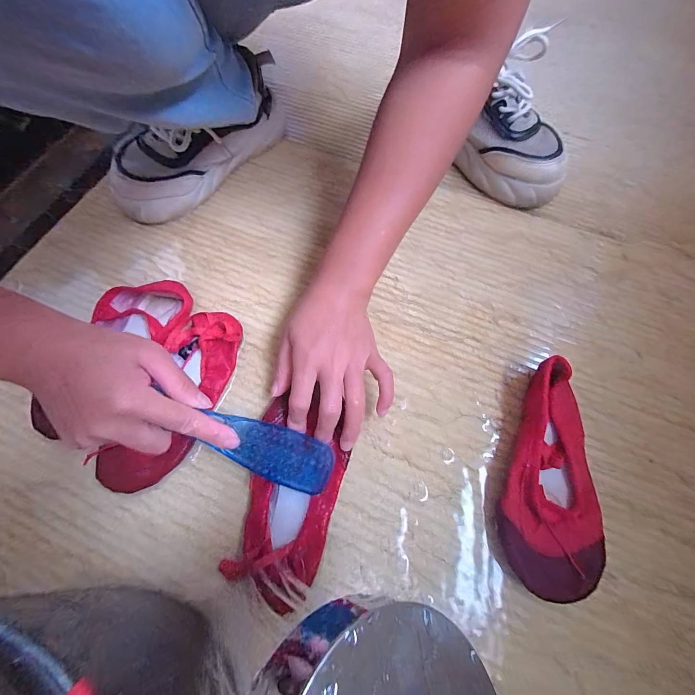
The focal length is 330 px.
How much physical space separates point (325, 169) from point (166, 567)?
18.08 inches

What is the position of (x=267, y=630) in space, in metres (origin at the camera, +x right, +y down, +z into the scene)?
(-0.057, 0.202, 0.235)

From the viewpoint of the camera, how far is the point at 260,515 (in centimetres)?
26.4

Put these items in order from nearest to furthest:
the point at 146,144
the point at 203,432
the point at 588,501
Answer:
the point at 203,432 < the point at 588,501 < the point at 146,144

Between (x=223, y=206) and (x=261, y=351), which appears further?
(x=223, y=206)

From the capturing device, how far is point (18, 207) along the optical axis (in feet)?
1.390

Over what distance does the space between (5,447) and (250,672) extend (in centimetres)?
28.6

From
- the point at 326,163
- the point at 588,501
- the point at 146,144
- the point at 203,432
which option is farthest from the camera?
the point at 326,163

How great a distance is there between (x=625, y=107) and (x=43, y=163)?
0.851 meters

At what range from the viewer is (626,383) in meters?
0.319

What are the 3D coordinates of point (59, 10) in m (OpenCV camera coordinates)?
(-0.110, -0.129, 0.125)

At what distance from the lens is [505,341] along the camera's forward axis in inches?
13.26

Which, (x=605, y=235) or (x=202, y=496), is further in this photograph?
(x=605, y=235)

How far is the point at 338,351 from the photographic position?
0.893ft

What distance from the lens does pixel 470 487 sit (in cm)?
28.2

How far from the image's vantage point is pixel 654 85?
1.687ft

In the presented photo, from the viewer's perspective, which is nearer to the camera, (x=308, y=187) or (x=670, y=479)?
(x=670, y=479)

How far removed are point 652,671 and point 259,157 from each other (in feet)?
2.042

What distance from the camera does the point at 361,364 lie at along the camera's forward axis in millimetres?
277

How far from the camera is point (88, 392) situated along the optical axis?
0.210m

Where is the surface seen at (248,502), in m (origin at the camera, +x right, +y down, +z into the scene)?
(-0.084, 0.131, 0.278)

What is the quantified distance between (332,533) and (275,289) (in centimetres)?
24.4
